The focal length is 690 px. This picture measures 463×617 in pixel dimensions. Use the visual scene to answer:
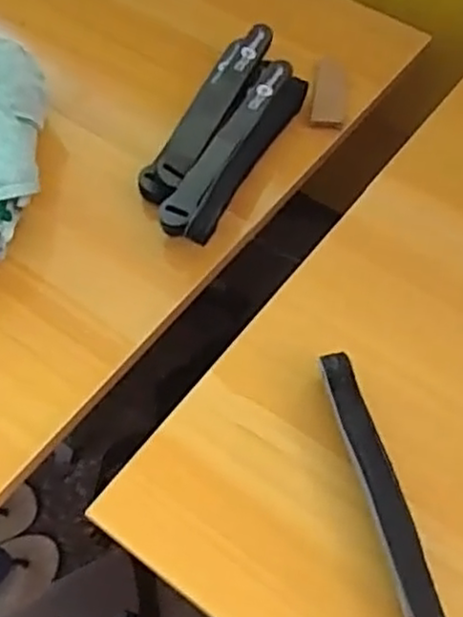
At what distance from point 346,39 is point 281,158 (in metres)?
0.18

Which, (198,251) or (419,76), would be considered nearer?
(198,251)

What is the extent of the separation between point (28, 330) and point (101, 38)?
0.36 meters

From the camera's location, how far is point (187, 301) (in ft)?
1.71

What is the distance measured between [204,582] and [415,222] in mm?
279

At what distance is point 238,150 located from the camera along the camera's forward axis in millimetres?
549

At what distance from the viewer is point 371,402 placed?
42.2cm

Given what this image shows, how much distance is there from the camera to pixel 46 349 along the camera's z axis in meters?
0.50

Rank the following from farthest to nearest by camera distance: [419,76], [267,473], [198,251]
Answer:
[419,76]
[198,251]
[267,473]

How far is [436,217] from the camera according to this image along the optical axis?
490 millimetres

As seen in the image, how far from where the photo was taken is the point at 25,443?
453 mm

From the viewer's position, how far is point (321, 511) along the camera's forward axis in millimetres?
397

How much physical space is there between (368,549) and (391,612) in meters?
0.04

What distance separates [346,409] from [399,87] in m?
0.58

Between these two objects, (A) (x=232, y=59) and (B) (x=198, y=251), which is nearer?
(B) (x=198, y=251)

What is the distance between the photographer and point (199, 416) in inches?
16.48

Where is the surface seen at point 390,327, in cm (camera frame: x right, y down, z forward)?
(10.4, 1.3, 44.9)

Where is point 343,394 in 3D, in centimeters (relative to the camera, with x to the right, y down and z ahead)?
(6.5, 5.0, 39.6)

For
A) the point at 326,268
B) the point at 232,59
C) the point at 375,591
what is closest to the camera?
the point at 375,591

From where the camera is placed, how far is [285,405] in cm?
42.3

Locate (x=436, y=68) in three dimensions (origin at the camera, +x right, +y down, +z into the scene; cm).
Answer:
(25.3, -29.7, 85.0)

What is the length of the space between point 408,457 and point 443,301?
0.11 metres
